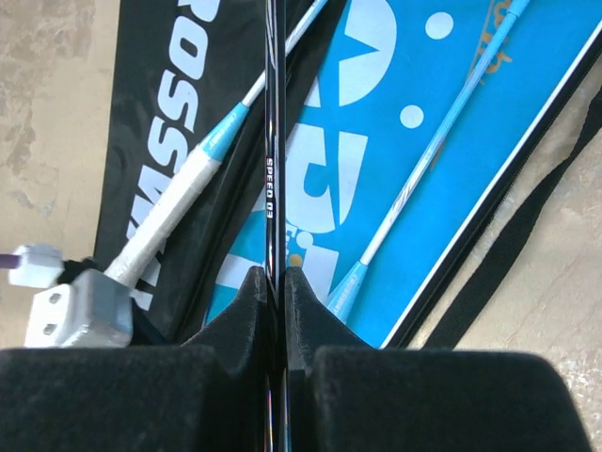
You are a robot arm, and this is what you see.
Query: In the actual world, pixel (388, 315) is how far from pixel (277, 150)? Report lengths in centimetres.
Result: 21.0
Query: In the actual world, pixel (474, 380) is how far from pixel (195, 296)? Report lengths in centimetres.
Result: 34.5
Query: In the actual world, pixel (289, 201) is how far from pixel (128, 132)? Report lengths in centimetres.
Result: 17.9
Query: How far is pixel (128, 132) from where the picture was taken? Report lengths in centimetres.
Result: 38.1
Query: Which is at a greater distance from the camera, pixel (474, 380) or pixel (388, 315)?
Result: pixel (388, 315)
